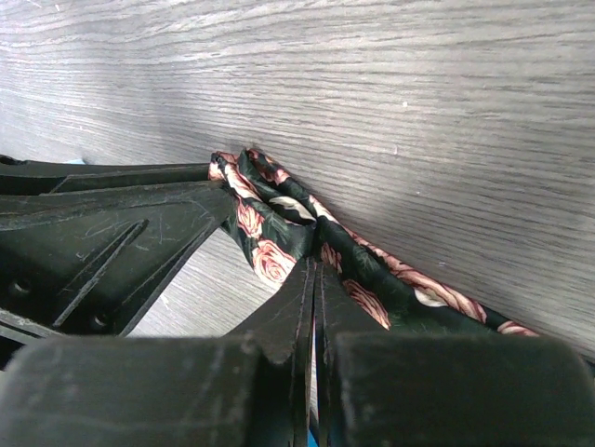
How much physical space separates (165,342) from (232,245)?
16.9 centimetres

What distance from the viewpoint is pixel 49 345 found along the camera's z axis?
3.5 centimetres

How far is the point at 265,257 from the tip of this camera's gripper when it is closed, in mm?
21

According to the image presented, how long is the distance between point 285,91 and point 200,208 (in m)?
0.056

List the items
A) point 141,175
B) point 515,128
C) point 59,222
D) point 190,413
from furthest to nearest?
point 141,175, point 59,222, point 515,128, point 190,413

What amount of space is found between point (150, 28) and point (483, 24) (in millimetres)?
144

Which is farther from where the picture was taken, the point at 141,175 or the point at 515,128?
the point at 141,175

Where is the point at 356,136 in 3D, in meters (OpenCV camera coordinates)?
(0.019, -0.027, 0.125)

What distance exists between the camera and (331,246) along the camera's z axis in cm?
14.0

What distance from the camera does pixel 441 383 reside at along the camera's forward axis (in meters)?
0.031

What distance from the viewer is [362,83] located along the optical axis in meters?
0.117

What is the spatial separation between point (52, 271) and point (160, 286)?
0.037 m

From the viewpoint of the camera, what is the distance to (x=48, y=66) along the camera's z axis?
0.271m

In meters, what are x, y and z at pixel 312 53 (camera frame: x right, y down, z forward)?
(0.005, -0.053, 0.125)

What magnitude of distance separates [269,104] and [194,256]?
0.390 ft

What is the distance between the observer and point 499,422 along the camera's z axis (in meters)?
0.029

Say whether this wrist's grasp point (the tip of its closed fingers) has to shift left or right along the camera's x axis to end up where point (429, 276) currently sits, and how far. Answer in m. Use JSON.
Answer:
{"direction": "right", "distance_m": 0.036}

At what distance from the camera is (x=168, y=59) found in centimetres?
17.8

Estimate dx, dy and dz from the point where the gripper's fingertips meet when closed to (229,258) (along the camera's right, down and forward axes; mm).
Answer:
(-41, 1, 60)

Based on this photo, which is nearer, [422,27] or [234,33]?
[422,27]

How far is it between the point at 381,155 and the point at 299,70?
39mm

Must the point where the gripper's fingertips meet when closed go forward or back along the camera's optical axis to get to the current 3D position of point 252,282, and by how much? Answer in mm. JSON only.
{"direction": "forward", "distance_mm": 53}

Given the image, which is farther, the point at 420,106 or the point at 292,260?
the point at 292,260

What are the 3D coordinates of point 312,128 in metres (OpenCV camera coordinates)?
(0.005, -0.032, 0.137)

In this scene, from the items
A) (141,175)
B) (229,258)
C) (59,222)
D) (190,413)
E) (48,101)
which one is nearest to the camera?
(190,413)

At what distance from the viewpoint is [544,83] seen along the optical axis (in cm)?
8.5

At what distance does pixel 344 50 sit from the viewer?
4.60 inches
